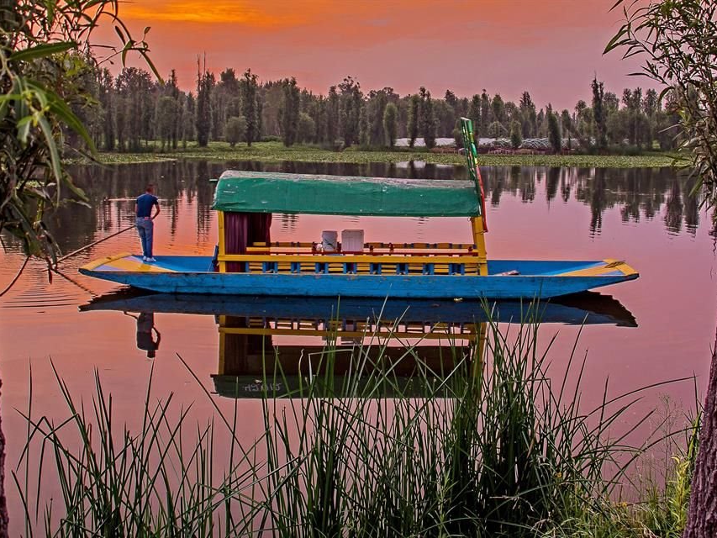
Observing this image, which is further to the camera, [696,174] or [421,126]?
[421,126]

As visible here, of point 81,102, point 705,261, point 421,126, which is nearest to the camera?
point 81,102

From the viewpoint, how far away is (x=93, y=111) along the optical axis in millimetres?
2879

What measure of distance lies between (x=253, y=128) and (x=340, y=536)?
65.6 meters

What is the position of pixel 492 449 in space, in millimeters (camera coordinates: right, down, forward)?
(516, 692, 3467)

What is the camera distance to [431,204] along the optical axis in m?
11.7

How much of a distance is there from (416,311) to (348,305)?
879mm

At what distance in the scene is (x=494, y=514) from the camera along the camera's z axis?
353 cm

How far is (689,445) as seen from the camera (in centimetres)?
399

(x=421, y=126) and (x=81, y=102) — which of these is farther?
(x=421, y=126)

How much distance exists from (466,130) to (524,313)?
9.37 feet

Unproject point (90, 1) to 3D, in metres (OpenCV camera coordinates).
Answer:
(-0.67, -0.67, 2.27)

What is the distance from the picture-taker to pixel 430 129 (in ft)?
234

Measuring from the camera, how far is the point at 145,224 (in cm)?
1237

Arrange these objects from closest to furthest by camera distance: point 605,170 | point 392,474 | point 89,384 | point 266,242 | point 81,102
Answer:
point 81,102 < point 392,474 < point 89,384 < point 266,242 < point 605,170

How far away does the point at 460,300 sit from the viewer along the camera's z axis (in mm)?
11574

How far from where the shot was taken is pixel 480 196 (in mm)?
11617

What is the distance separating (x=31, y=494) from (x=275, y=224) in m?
15.7

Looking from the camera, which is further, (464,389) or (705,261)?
(705,261)

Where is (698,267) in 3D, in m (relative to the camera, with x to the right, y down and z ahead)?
(5.76, -0.02, 15.24)

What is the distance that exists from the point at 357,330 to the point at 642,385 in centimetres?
345

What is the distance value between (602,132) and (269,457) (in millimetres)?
68835

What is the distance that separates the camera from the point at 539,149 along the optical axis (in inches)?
2708
